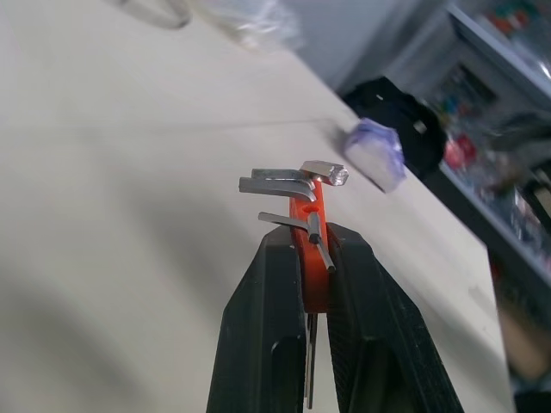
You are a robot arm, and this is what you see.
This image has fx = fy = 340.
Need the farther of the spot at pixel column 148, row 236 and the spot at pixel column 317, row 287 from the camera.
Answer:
the spot at pixel column 148, row 236
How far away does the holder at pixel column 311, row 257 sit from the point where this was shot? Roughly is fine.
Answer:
approximately 8 cm
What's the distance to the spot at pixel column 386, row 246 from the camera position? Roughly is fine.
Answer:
approximately 37 cm
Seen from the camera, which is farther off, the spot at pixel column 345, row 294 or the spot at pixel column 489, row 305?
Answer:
the spot at pixel column 489, row 305
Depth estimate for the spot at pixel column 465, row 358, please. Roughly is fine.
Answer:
approximately 32 cm
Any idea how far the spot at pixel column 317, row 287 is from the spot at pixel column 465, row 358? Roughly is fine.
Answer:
approximately 32 cm
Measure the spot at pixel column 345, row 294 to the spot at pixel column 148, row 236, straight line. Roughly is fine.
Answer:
approximately 14 cm
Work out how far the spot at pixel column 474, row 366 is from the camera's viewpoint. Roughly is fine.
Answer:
approximately 32 cm
